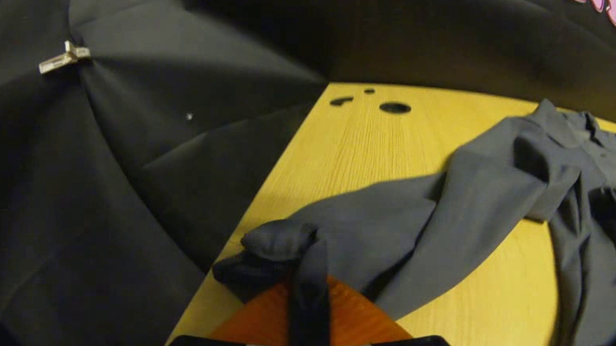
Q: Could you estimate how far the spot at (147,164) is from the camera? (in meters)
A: The spot at (147,164) sits about 0.451 m away.
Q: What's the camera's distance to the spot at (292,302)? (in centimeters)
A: About 10.4 cm from the camera.
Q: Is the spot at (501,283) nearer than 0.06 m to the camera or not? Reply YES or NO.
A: NO
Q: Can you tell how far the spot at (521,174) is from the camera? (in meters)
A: 0.201 m or so.
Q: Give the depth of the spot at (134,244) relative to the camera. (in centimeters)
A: 40.1 cm.
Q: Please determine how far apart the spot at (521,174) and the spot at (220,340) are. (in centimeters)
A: My estimate is 30.0 cm.
